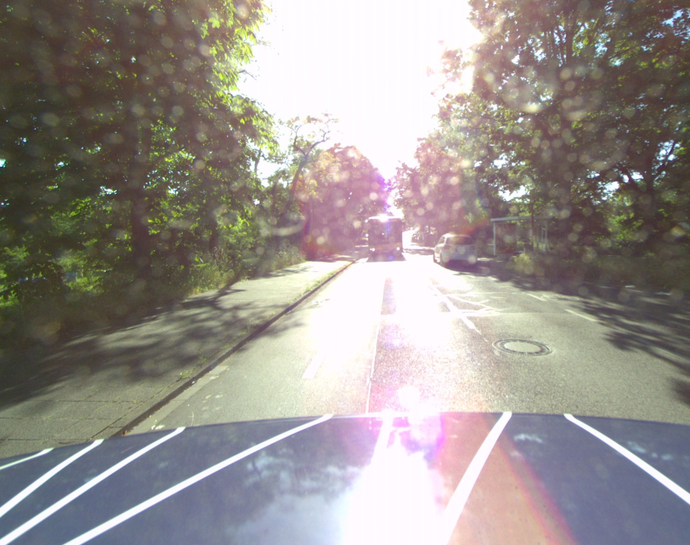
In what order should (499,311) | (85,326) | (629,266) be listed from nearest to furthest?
(85,326) < (499,311) < (629,266)

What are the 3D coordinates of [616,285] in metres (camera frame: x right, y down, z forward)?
(8.15, 0.43, 9.51)

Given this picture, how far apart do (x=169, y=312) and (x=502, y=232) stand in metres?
16.9

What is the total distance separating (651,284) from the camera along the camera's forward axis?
8.57m

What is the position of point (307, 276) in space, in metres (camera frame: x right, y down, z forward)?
(-1.34, 0.13, 14.15)

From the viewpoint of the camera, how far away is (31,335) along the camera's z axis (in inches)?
231

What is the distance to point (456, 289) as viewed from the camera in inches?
409

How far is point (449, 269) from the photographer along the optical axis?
52.0ft

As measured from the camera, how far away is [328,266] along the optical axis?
1865 cm

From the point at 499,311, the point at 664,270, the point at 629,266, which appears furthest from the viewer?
the point at 629,266

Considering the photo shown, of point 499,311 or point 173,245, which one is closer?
point 499,311

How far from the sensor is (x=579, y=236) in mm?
31253

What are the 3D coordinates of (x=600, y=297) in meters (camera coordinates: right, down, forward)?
(6.59, 0.66, 8.24)

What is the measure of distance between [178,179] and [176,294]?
169 inches

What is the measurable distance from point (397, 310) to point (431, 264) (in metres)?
11.6

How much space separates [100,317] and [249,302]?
292 centimetres

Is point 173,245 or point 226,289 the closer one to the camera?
point 173,245

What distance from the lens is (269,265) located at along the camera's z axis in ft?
53.4

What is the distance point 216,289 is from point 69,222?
4380 millimetres

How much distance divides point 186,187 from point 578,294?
12.6 m

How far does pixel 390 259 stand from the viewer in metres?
22.7

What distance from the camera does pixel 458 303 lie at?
823cm

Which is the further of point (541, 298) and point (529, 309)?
point (541, 298)
